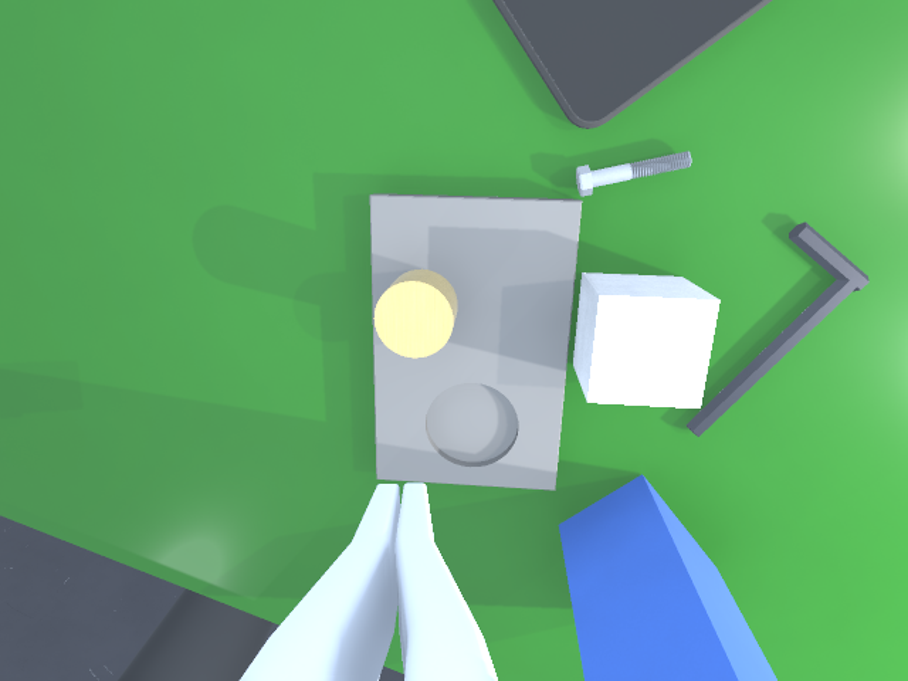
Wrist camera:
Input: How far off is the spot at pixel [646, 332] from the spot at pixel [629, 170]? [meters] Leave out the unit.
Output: 0.060
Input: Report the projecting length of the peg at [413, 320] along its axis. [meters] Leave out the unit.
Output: 0.023
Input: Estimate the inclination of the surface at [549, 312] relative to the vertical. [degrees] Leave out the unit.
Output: 90
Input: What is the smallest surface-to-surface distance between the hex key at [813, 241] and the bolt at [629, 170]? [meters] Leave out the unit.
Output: 0.047
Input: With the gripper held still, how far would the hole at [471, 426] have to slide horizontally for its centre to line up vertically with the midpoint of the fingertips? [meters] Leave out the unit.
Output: 0.036
